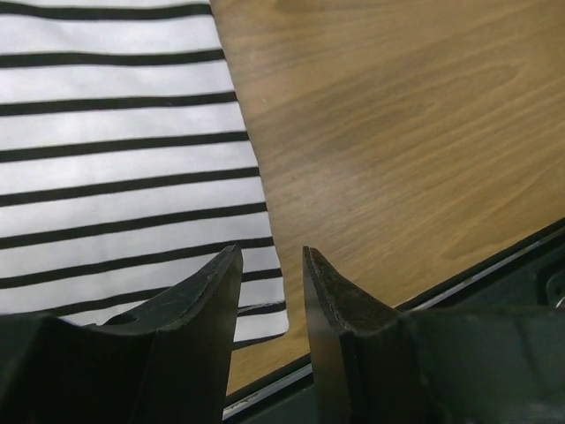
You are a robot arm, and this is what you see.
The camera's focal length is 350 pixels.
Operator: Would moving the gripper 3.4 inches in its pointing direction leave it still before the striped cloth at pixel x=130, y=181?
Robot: no
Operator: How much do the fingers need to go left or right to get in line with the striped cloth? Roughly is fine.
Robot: Looks like 3 inches left.
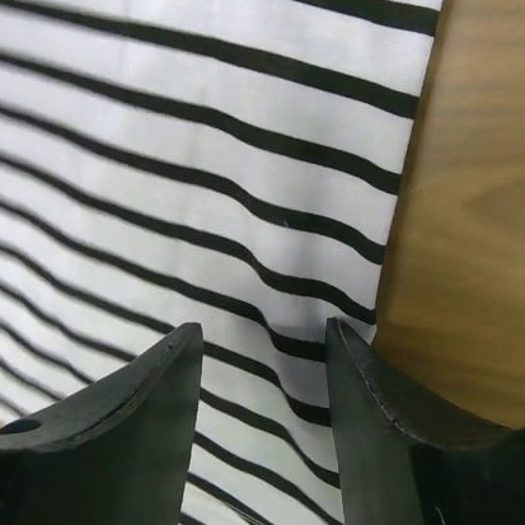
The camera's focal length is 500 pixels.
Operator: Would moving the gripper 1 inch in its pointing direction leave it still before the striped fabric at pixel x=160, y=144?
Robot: yes
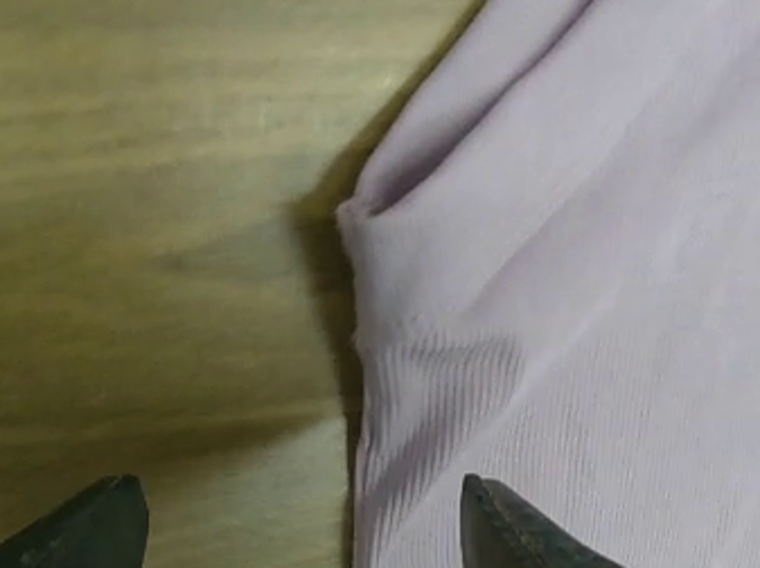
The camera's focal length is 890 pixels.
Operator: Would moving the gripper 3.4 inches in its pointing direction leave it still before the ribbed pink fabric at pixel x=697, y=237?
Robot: no
